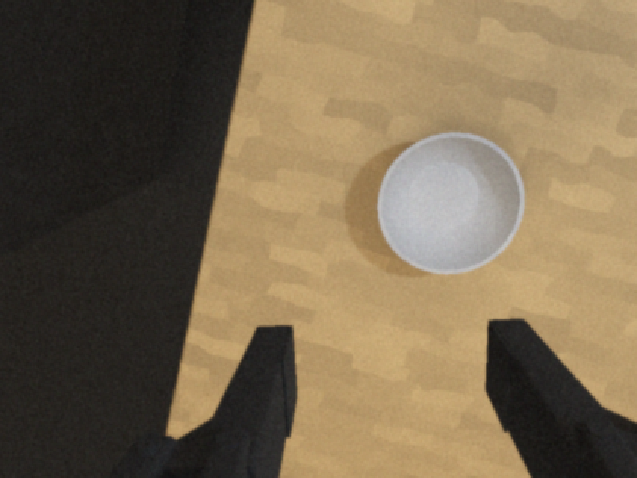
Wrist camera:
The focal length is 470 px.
How far is the bowl at (x=451, y=203) from me, looking through this camera?
=> 34.8 cm
depth check: the spot at (x=587, y=276) vs the spot at (x=323, y=466), which is farther
=> the spot at (x=323, y=466)
For this image, is the camera closer to the spot at (x=248, y=353) or not, when compared with the spot at (x=445, y=415)? (Y/N)
=> Y
please estimate depth for the spot at (x=102, y=203)
=> 98.1 cm
Q: distance between the spot at (x=18, y=18) and the bowl at (x=451, y=203)?
=> 59.3 cm
Hey, which is nearer the camera, the spot at (x=133, y=52) or the spot at (x=18, y=18)?
=> the spot at (x=18, y=18)
